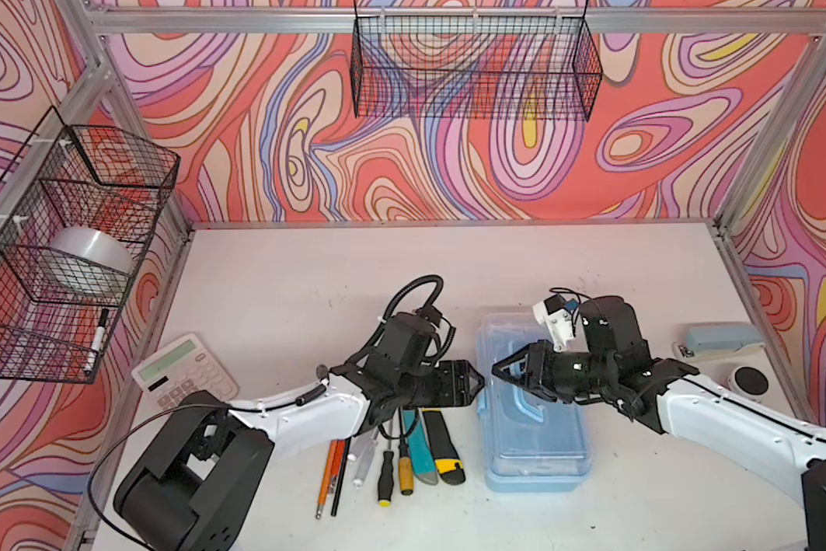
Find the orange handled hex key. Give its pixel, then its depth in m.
(329, 465), 0.890 m
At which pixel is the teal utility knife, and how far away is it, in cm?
(423, 462), 89.8 cm
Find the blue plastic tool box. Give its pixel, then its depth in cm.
(532, 442), 83.3 cm
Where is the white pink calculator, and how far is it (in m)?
(186, 368), 0.977 m
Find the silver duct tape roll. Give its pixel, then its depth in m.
(98, 263), 0.715 m
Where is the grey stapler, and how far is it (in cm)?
(698, 337), 98.4 cm
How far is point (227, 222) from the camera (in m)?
1.274
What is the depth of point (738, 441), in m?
0.541
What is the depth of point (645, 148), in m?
1.155
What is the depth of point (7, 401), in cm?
76.3
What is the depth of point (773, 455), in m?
0.504
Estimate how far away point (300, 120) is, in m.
1.092
